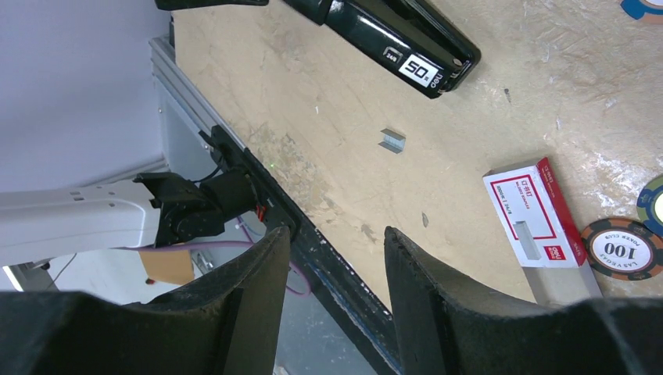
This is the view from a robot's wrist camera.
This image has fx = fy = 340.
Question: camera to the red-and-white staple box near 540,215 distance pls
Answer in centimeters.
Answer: 20.3 cm

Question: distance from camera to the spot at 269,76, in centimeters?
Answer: 36.7 cm

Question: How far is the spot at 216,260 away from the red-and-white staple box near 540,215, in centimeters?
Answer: 68.6 cm

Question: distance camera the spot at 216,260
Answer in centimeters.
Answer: 75.0 cm

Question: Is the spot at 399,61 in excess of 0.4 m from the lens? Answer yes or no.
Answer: No

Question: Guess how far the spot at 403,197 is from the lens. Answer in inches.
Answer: 11.8 in

